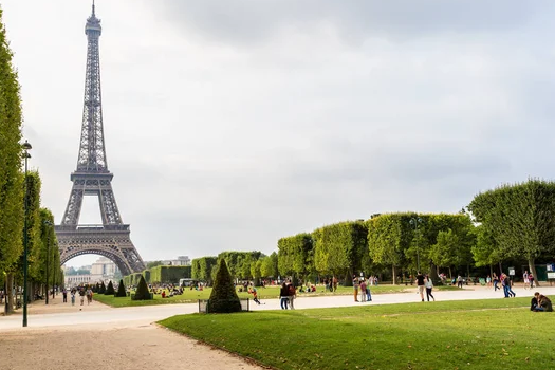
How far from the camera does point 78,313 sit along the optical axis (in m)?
40.1

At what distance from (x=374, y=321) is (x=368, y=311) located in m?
7.37

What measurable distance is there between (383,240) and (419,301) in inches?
1540

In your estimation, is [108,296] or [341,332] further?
[108,296]

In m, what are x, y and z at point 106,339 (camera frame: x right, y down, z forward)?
(-6.24, 5.64, 19.56)

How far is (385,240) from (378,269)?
9.26m

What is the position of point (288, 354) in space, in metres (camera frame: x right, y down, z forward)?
(0.27, 4.28, 13.65)

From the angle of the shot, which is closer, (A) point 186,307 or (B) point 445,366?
(B) point 445,366

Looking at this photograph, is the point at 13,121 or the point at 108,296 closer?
the point at 13,121

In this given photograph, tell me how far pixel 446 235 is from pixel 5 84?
55929 millimetres

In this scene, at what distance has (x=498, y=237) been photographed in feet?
187

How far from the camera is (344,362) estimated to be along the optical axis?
38.7ft

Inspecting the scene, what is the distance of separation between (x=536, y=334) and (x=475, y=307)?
13.5m

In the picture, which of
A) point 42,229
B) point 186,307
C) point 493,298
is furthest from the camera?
point 42,229

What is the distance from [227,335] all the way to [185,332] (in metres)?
3.77

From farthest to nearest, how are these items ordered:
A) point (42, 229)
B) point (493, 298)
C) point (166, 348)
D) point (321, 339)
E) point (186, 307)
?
point (42, 229) → point (186, 307) → point (493, 298) → point (166, 348) → point (321, 339)

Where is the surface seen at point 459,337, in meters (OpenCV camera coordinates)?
(4.25, 3.57, 12.70)

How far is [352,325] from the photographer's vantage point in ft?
53.9

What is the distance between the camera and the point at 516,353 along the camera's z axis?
10.6m

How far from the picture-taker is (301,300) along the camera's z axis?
43.9 m

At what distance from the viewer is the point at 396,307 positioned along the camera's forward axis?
28.0 m

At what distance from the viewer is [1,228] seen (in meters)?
24.5

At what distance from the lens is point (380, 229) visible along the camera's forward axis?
72.1 m
